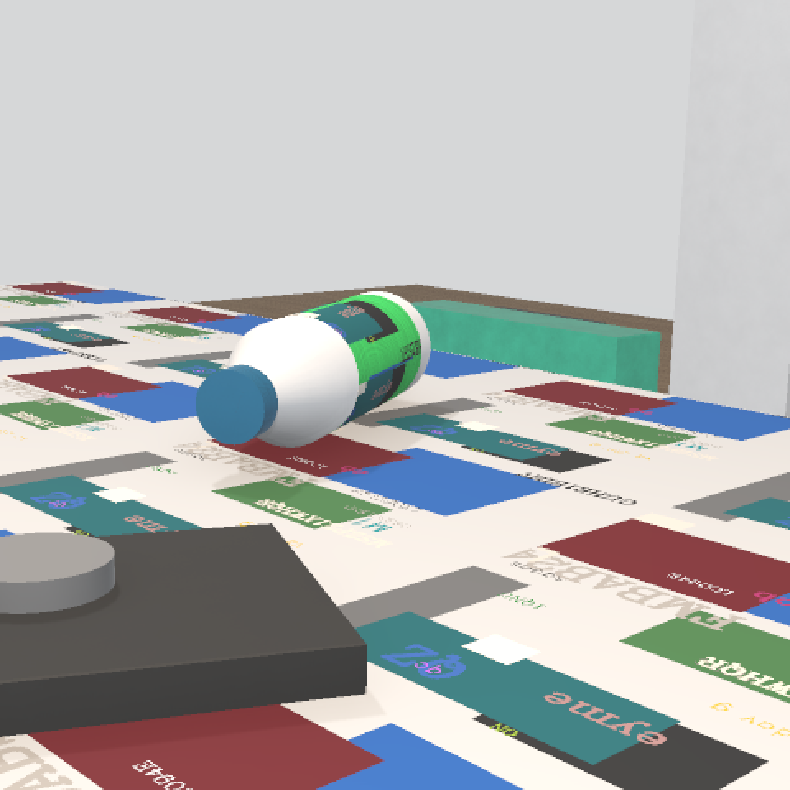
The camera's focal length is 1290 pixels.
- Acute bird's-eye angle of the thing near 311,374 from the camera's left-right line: 71°
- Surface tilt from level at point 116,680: 89°
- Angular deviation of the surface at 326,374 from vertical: 17°
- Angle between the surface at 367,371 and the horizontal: 83°
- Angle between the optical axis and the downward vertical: 79°
